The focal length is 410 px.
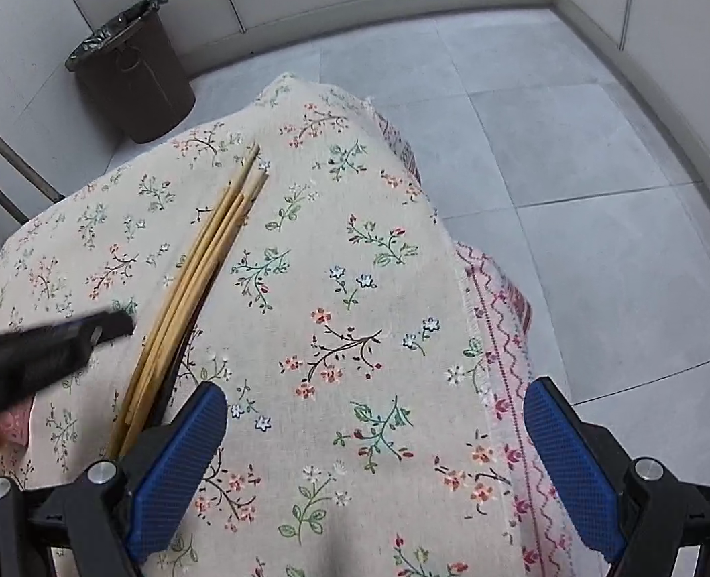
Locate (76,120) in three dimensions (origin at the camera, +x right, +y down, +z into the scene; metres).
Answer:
(-0.690, -0.403, 0.782)

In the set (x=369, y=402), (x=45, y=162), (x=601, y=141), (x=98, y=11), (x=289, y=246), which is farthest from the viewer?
(x=98, y=11)

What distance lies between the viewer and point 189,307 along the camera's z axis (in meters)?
0.270

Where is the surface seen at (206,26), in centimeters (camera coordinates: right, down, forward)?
(-39.9, -67.8, 87.0)

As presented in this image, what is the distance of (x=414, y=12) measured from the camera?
0.890m

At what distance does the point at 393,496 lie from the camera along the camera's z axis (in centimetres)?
19.0

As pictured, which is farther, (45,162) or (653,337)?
(45,162)

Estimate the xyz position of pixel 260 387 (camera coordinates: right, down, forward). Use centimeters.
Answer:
(-5.6, 5.8, 23.4)

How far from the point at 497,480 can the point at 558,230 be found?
1.497 ft

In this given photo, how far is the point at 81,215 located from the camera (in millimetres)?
350

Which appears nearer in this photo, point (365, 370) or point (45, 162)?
point (365, 370)

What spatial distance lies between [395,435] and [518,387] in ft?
0.237

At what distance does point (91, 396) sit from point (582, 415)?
49.9 cm

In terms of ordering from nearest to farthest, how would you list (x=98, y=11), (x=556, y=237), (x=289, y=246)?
(x=289, y=246) < (x=556, y=237) < (x=98, y=11)

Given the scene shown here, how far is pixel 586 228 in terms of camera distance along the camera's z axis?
527 millimetres

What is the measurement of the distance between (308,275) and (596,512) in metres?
0.214

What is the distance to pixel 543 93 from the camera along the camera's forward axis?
68.0 centimetres

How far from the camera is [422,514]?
0.182 metres

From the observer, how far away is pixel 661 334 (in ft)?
1.409

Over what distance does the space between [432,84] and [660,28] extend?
0.470 metres

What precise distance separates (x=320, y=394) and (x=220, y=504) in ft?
0.300

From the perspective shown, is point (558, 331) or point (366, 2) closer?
point (558, 331)

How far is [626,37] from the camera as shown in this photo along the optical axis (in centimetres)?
55.2
